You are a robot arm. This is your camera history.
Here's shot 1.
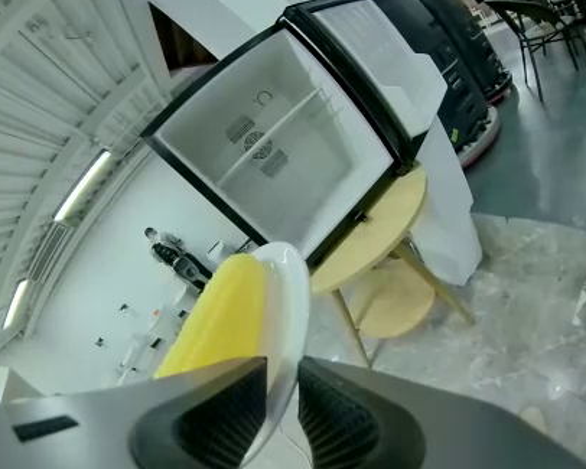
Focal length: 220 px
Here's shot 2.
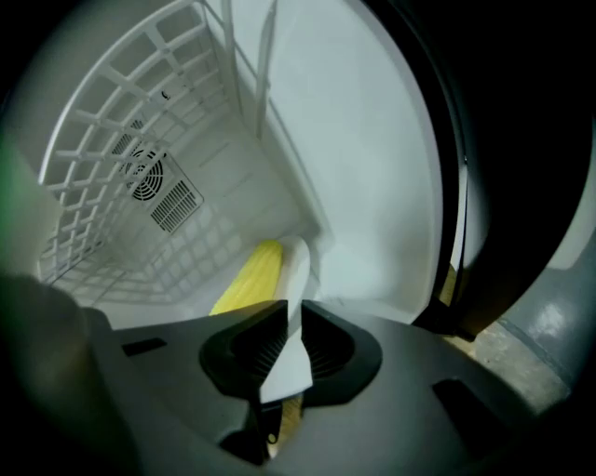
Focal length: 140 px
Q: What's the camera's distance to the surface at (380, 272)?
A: 0.10 m.
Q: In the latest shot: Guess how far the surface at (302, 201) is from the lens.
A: 0.20 m.
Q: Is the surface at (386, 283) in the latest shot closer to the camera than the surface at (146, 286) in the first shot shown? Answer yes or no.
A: Yes.
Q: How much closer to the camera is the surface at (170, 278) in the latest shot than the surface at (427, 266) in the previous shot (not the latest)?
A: 0.83 m.
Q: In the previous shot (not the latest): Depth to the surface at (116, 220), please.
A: 3.24 m.
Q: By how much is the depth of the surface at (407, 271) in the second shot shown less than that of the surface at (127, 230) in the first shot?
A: 3.23 m.
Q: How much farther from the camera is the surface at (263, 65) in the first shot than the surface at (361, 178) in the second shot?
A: 0.43 m.
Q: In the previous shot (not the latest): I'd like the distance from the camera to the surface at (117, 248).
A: 3.28 m.
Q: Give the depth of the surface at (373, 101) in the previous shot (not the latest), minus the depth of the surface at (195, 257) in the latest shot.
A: 0.24 m.
